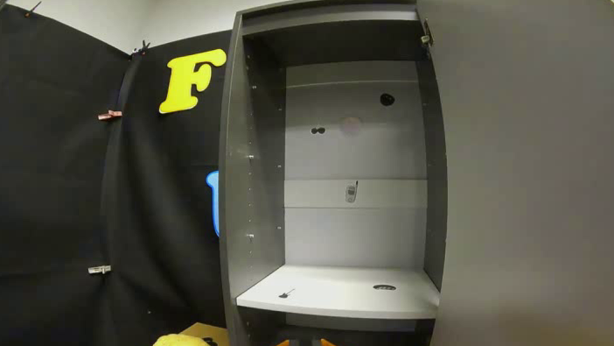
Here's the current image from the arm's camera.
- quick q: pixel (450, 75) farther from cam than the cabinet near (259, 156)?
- No.
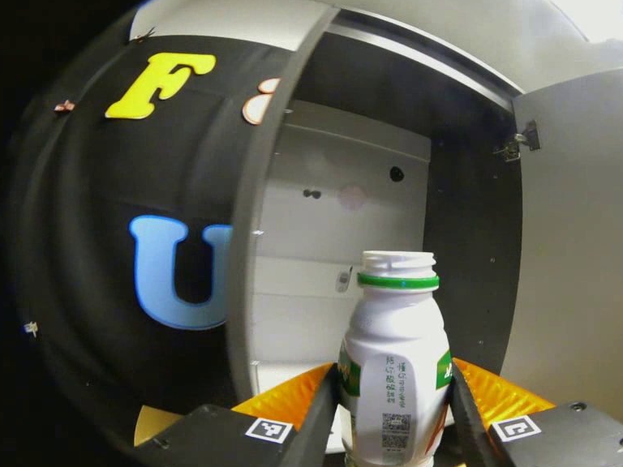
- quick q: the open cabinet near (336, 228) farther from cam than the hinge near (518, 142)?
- Yes.
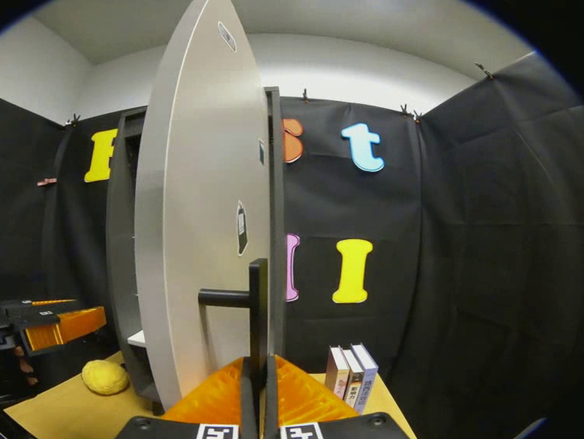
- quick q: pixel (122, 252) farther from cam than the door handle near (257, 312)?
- Yes.
